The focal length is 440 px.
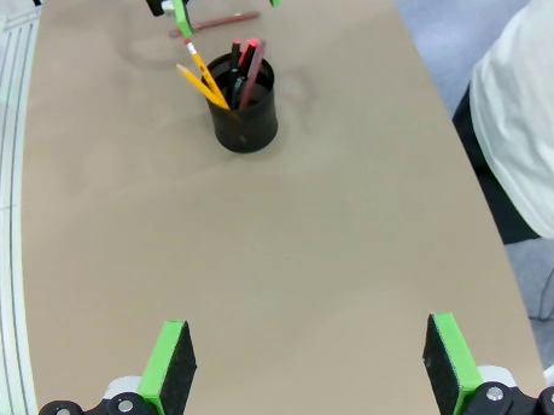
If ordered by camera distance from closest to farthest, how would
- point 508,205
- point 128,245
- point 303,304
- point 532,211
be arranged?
point 303,304, point 128,245, point 532,211, point 508,205

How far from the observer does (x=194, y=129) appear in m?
0.57

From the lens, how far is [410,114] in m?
0.56

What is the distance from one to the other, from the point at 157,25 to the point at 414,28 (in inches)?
60.70

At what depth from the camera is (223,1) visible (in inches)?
25.69

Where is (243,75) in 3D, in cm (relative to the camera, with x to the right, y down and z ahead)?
(-4.0, -15.1, 48.6)

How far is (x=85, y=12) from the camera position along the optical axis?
66.5 cm

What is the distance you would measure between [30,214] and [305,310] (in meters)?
0.39

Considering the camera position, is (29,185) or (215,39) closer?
(29,185)

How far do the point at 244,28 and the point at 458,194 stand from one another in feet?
1.29

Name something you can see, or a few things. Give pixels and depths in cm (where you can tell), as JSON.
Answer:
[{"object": "yellow-orange pen", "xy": [199, 77]}, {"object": "pen holder", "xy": [245, 112], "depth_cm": 47.3}, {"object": "red pen", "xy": [248, 59], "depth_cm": 47.4}]

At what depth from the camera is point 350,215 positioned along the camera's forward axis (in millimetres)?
515

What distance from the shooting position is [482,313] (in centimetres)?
46.4

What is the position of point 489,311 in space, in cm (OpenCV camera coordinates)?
(24.8, 12.4, 46.4)

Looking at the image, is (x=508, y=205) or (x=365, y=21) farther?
(x=508, y=205)

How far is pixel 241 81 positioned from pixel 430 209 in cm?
27.1

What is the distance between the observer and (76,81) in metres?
0.61

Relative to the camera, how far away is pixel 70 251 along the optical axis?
1.678 ft
